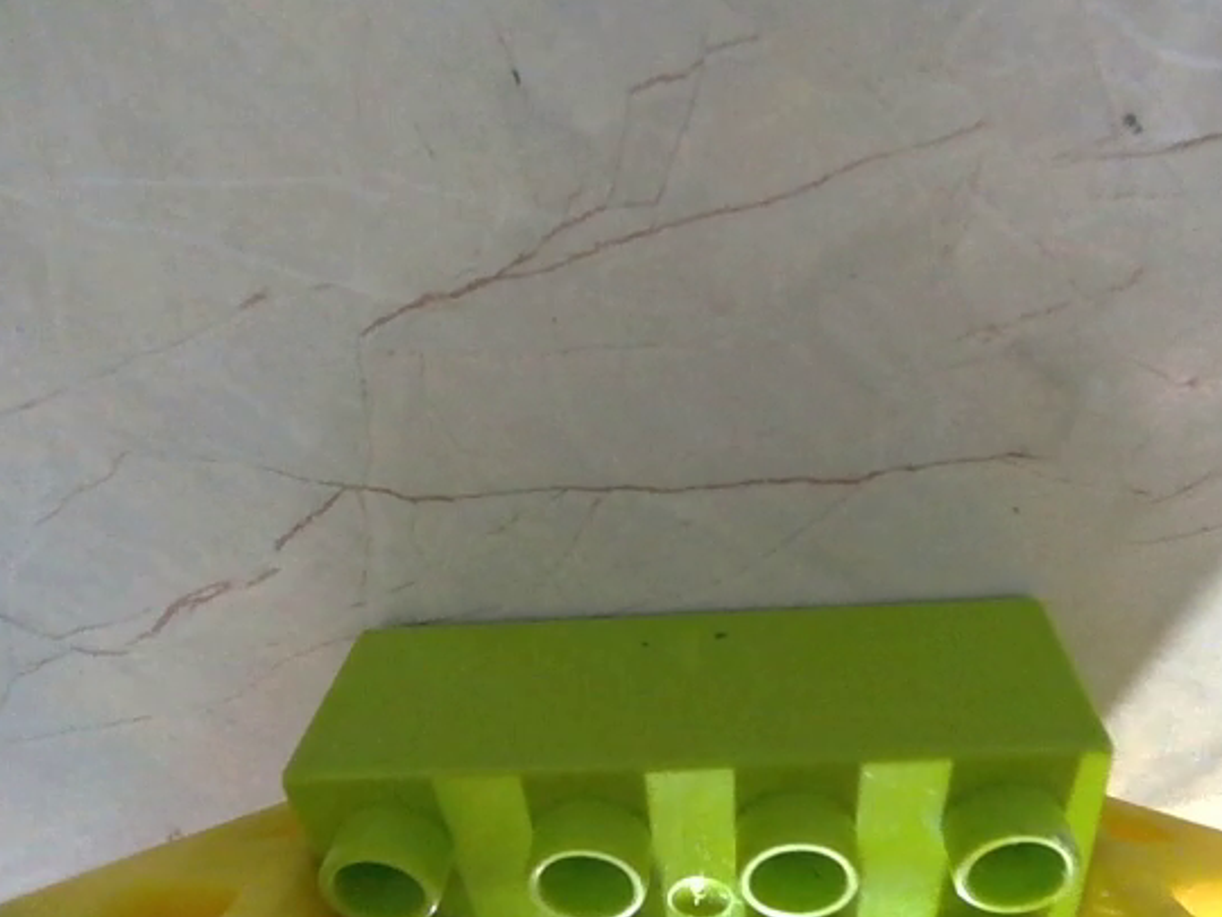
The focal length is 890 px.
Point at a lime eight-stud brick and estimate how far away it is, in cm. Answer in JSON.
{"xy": [820, 809], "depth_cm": 7.0}
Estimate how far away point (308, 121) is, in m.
0.063
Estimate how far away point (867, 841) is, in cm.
7.3
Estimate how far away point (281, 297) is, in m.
0.070
